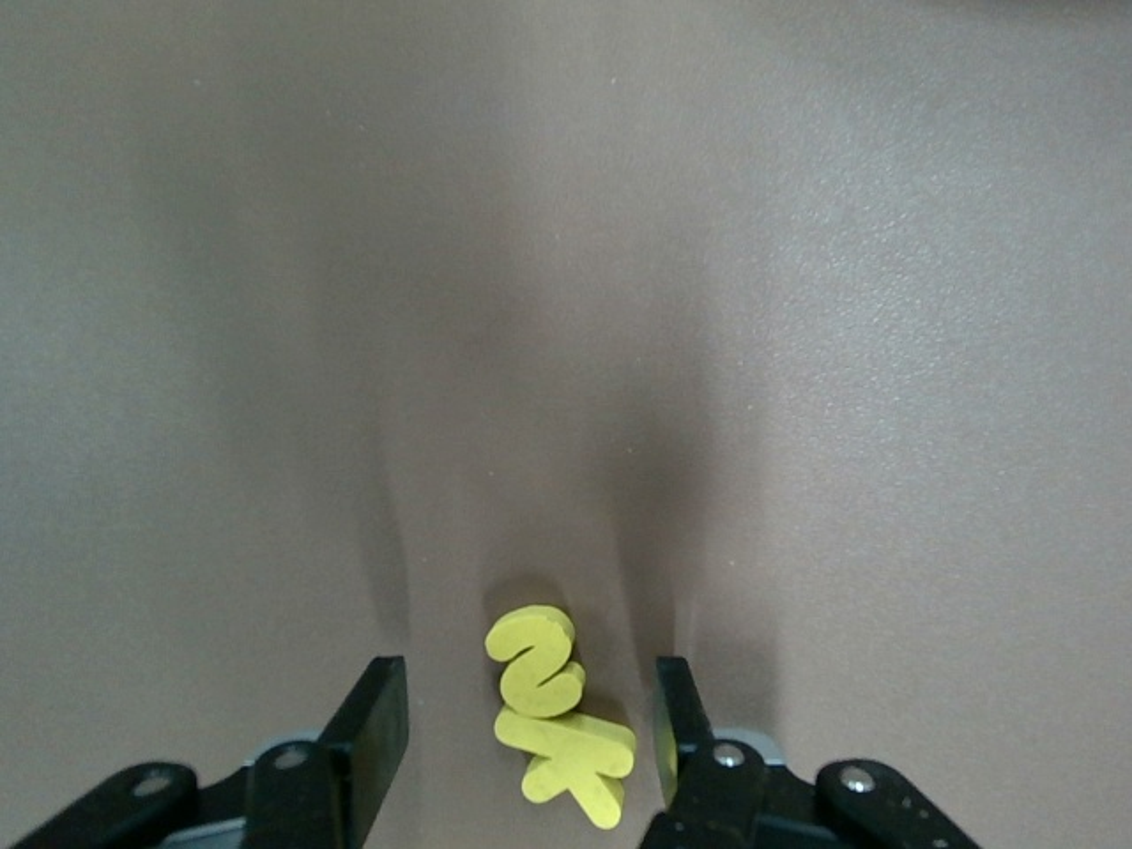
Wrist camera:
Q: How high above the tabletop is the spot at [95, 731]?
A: Approx. 0.0 cm
